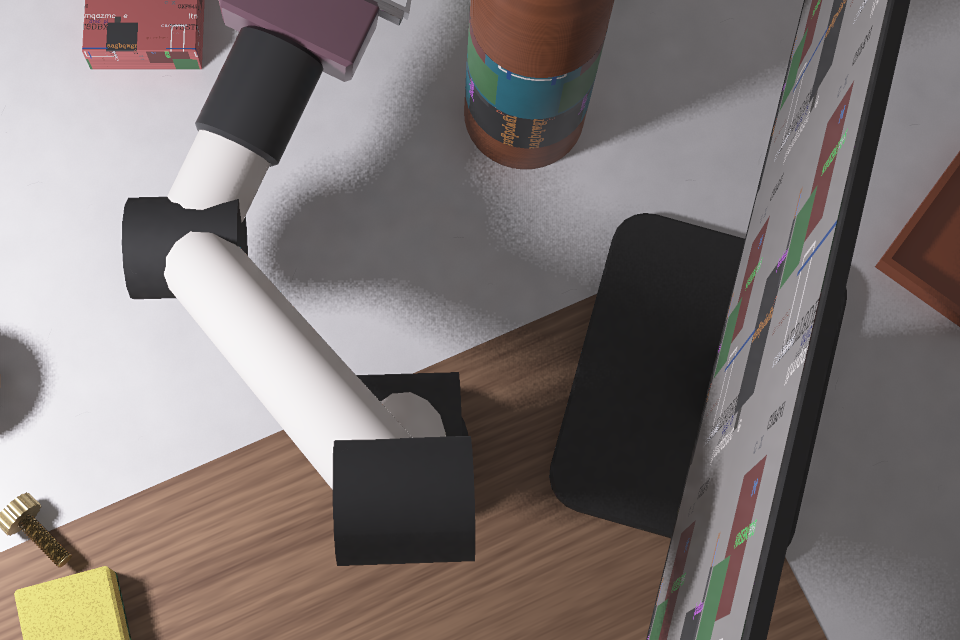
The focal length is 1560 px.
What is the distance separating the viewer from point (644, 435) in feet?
3.48

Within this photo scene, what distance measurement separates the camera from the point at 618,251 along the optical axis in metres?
1.10

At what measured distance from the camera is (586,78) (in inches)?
39.72

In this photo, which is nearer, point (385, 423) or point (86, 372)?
point (385, 423)

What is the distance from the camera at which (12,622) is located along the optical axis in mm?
1023

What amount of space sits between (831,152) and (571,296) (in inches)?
14.82

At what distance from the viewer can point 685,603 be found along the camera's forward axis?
81.0 cm

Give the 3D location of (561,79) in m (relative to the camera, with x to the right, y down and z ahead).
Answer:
(0.051, -0.151, 0.983)

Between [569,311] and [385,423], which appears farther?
[569,311]

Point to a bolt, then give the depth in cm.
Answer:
(26,522), 102.3 cm

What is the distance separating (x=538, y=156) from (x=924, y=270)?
0.29 meters

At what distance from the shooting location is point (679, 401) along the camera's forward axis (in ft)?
3.51

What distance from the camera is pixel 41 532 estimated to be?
3.351ft

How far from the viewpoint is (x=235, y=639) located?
1025 mm

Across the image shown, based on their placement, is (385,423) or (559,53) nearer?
(385,423)

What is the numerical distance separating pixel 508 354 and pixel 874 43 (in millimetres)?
438

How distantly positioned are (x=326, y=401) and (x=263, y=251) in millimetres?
298

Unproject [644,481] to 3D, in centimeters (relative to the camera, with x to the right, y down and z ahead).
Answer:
(11.1, 10.9, 105.3)
